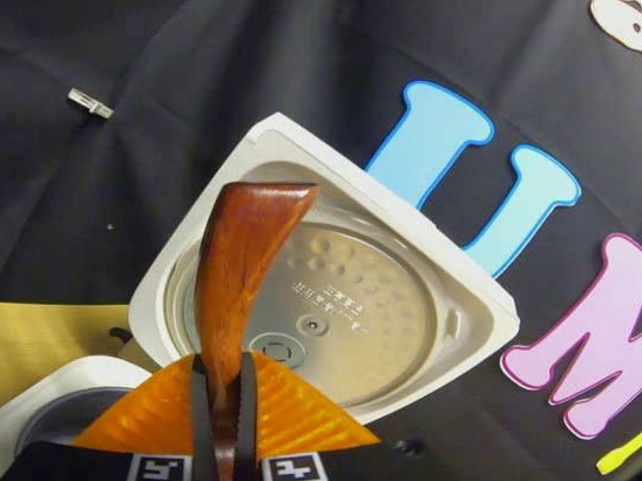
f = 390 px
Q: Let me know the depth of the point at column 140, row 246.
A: about 23.9 inches
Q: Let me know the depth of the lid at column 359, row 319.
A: about 9.7 inches
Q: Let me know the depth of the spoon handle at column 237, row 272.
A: about 4.1 inches
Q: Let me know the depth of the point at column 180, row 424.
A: about 3.4 inches
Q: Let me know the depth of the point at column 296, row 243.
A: about 8.9 inches
